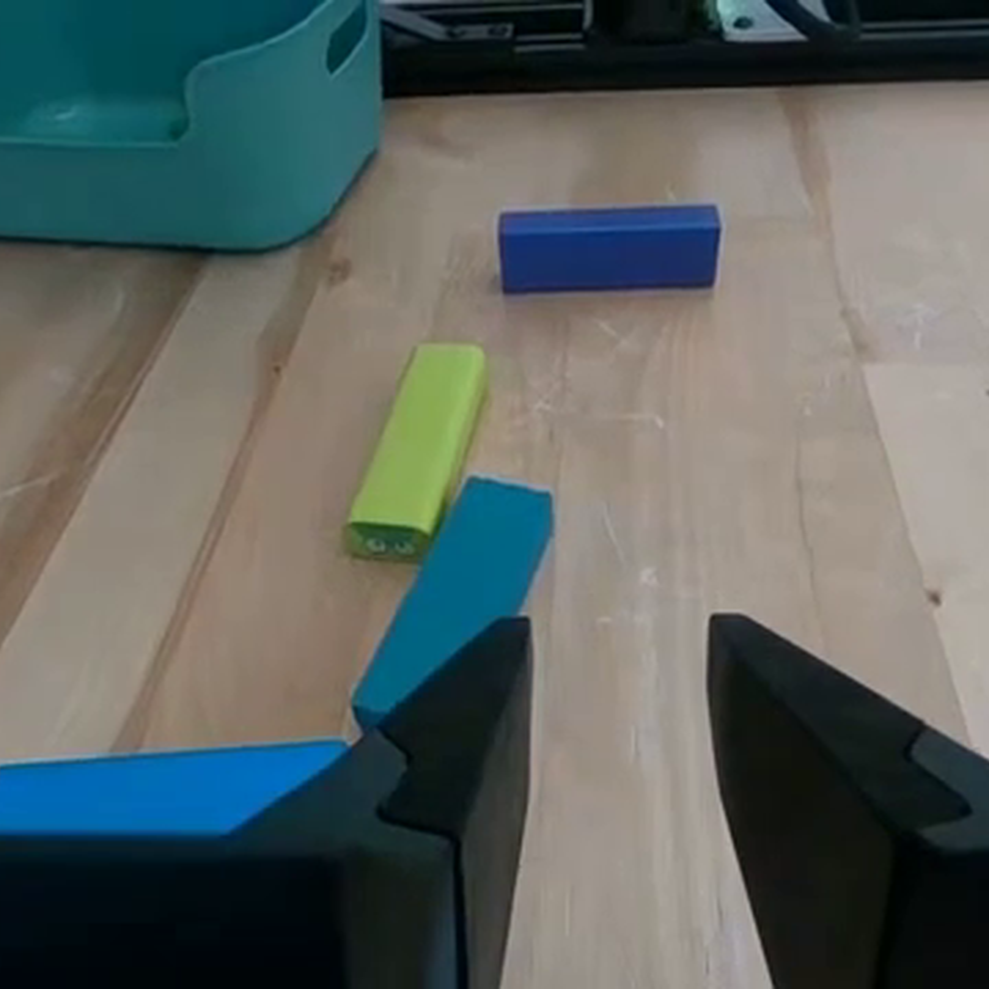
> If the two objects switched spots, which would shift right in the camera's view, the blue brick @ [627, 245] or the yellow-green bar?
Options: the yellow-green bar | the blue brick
the yellow-green bar
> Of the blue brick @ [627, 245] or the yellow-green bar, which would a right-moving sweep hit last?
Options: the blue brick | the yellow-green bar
the blue brick
